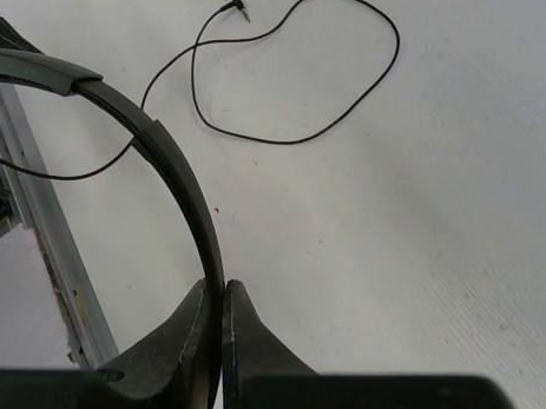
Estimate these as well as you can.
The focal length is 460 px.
the thin curved headband near 172,167 observed depth ... 11 cm.
the spot at pixel 276,235 observed depth ... 40 cm.
the spot at pixel 65,245 observed depth ... 46 cm.
the spot at pixel 244,259 observed depth ... 40 cm.
the spot at pixel 428,256 observed depth ... 36 cm.
the spot at pixel 219,318 observed depth ... 11 cm.
the spot at pixel 123,254 camera distance ... 44 cm.
